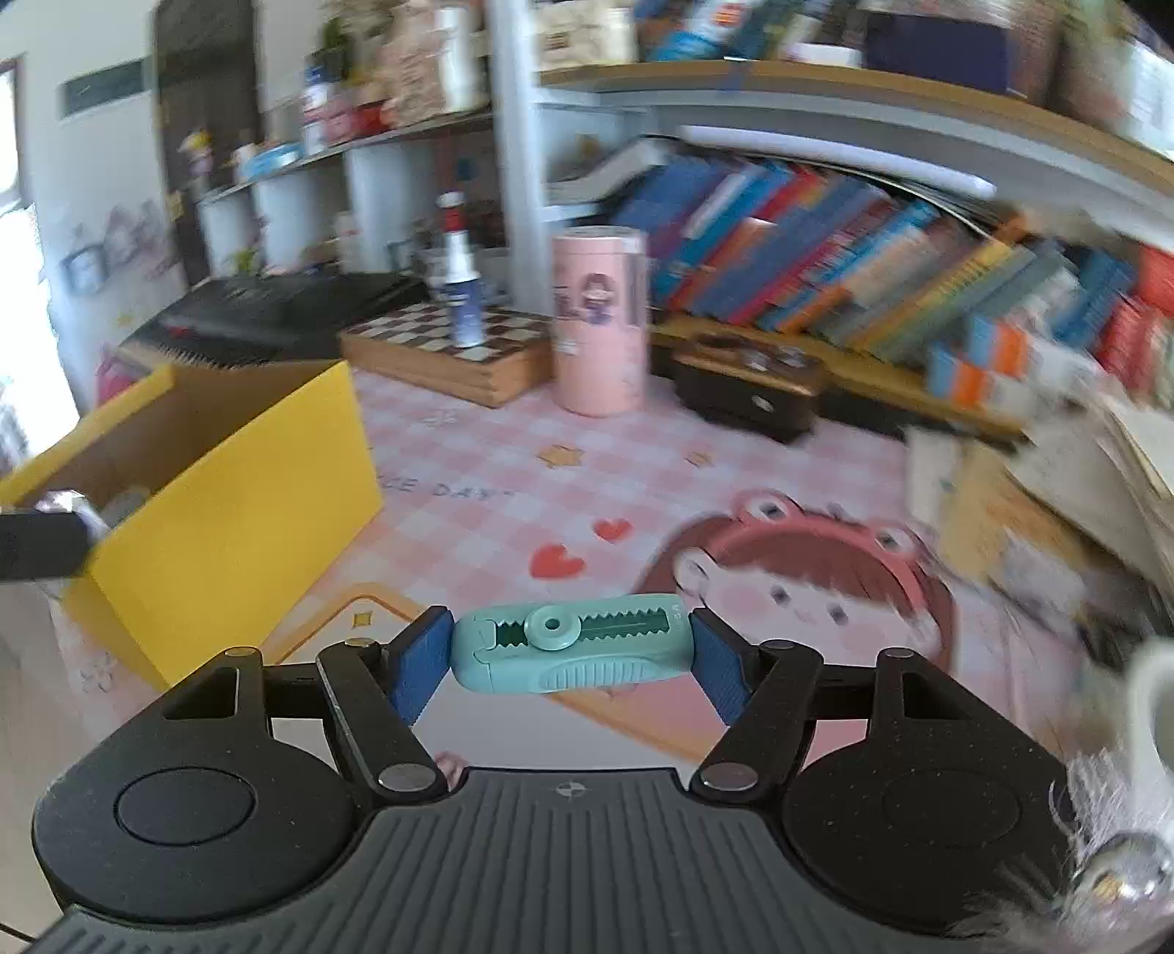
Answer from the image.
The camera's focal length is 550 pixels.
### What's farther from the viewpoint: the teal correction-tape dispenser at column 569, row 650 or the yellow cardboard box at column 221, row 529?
The yellow cardboard box.

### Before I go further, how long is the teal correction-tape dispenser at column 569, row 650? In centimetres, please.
5.7 cm.

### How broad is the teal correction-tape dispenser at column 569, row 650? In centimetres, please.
2.1 cm.

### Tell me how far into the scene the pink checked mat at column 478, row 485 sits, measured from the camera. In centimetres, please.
40.7 cm.

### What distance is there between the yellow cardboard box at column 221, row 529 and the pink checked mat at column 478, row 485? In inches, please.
7.8 in.

